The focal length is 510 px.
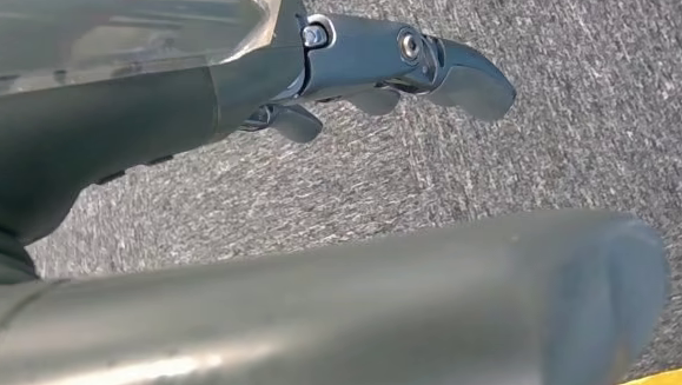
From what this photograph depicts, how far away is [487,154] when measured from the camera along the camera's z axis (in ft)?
1.843

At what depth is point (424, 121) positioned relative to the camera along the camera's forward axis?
0.606 m

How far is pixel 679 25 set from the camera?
0.512m

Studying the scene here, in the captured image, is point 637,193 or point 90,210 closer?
point 637,193

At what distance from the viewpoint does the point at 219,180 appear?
71.4 centimetres

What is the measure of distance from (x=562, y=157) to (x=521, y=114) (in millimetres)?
68

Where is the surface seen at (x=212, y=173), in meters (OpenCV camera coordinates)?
(-0.175, -0.024, 0.722)

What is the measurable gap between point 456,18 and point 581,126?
21.1 centimetres

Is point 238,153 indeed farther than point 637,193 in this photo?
Yes

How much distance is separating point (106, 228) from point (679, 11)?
79.0 cm

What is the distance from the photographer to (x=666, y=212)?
465 millimetres

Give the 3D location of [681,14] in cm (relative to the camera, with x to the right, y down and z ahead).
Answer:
(35.8, -18.7, 51.4)

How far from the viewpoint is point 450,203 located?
564 millimetres

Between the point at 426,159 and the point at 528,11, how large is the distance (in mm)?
211

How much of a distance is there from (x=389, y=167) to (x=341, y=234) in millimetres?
99

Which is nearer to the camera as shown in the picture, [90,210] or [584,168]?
[584,168]

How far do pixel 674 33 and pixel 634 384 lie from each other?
1.185ft

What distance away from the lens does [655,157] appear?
0.484 m

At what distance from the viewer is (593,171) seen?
19.94 inches

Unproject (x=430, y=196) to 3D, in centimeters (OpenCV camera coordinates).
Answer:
(10.4, 0.5, 57.7)

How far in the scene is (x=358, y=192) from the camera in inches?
24.35
